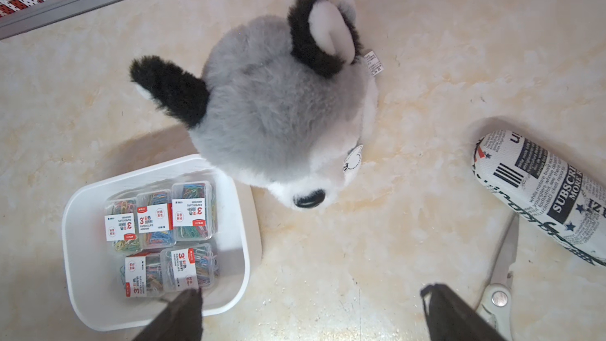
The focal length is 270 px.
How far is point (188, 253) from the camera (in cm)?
34.8
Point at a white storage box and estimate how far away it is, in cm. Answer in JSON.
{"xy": [103, 308], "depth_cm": 34.8}
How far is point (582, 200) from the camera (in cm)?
26.0
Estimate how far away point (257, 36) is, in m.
0.144
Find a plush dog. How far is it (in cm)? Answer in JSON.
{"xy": [277, 109], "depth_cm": 13.6}
